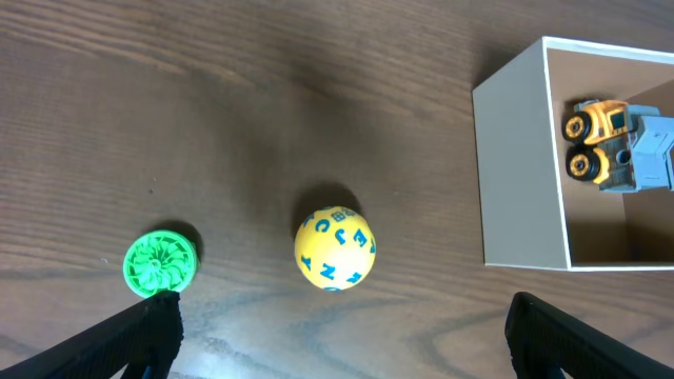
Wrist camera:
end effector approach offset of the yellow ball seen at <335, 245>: 0.136 m
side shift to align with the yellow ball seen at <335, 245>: 0.002 m left
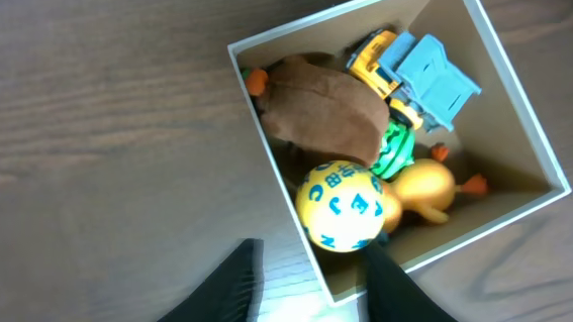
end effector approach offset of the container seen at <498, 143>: 0.169 m
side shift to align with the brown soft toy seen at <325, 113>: 0.016 m right
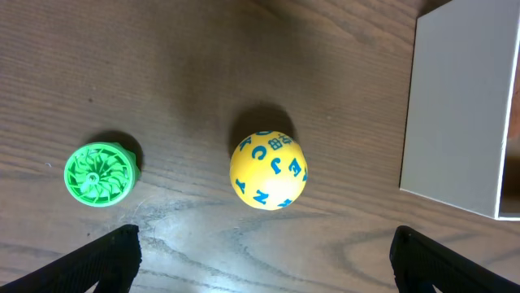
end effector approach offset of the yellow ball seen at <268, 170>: 0.097 m
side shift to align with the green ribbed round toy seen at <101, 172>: 0.124 m left
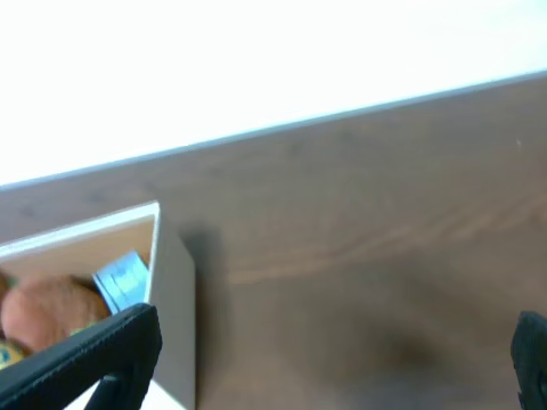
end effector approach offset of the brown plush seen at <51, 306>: 0.189 m
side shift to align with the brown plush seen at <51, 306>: 0.253 m left
